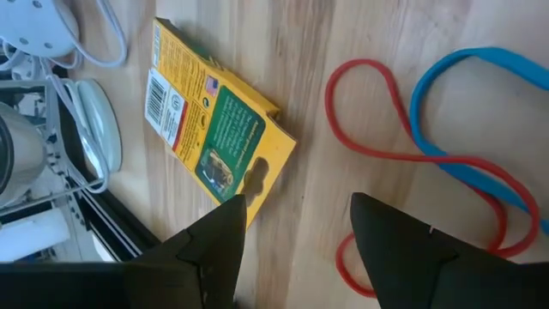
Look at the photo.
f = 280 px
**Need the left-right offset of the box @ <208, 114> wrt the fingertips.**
5cm left

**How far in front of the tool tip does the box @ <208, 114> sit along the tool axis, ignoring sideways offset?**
5cm

